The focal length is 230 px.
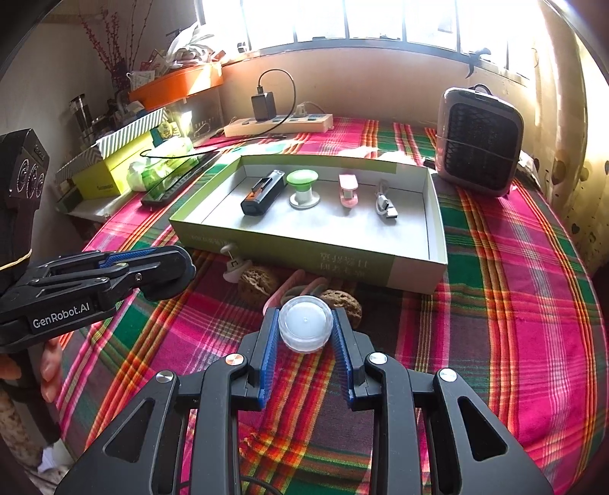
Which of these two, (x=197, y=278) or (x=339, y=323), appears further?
(x=197, y=278)

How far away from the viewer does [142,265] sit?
12.3 centimetres

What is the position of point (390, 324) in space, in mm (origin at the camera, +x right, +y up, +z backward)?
(60, -47, -148)

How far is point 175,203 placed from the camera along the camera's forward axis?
0.989 ft

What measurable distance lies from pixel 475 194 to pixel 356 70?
1.405 ft

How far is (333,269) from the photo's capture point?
169 mm

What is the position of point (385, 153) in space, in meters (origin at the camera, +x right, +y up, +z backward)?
(0.130, 0.162, -0.329)

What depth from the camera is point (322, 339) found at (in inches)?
4.22

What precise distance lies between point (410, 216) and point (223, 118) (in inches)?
26.26

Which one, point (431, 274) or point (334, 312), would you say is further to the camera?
point (431, 274)

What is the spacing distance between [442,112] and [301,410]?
1.096ft

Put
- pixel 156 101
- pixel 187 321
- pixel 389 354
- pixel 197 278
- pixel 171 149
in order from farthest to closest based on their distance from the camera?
pixel 156 101
pixel 171 149
pixel 197 278
pixel 187 321
pixel 389 354

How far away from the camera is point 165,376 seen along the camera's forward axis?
0.203 feet

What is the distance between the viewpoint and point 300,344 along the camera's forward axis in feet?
0.348

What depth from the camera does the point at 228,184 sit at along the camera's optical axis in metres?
0.280

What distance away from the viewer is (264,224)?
23.3 centimetres

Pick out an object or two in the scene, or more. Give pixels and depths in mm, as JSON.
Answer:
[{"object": "disc", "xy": [168, 284], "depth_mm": 141}, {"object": "small white knob", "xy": [232, 263], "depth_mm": 179}, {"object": "shallow cardboard box", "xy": [343, 263], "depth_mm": 161}, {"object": "white translucent round cap", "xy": [305, 329], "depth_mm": 108}, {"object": "small heater", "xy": [478, 141], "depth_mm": 195}]

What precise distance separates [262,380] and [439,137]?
1.027ft
